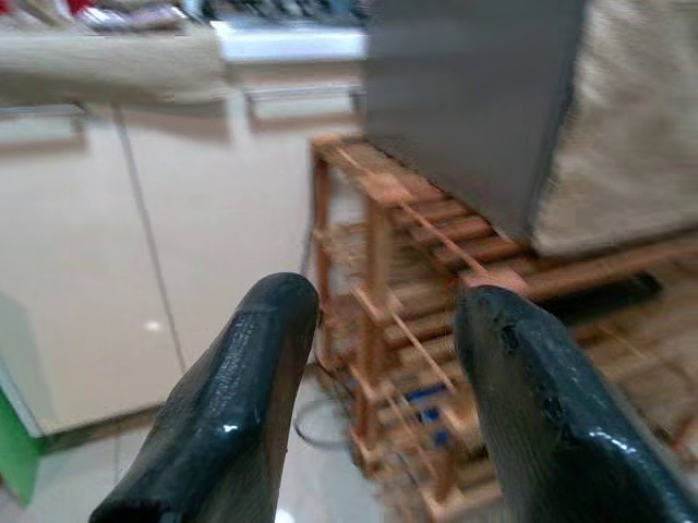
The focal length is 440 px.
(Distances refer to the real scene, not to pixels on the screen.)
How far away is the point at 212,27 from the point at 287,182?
271 millimetres

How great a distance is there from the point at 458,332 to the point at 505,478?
1.39 inches

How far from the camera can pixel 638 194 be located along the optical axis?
0.410m

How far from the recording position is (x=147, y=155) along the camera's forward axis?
677 mm

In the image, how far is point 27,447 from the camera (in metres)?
0.859

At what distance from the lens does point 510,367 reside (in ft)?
0.240

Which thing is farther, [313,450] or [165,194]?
[313,450]

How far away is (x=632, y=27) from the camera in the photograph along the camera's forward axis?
319 millimetres

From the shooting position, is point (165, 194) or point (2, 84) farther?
point (165, 194)

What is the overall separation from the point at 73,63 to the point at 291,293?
64.9cm

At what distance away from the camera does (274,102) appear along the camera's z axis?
2.347 feet

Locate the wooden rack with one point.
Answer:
(405, 251)

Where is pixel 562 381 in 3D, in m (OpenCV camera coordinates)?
(0.030, 0.017, 0.063)

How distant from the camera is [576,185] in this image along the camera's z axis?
1.253 ft

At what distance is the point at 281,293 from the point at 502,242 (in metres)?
0.415

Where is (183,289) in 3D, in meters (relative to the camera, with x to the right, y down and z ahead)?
(-0.308, 0.057, 0.818)

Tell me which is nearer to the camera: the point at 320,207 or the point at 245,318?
the point at 245,318

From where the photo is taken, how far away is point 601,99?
0.342m
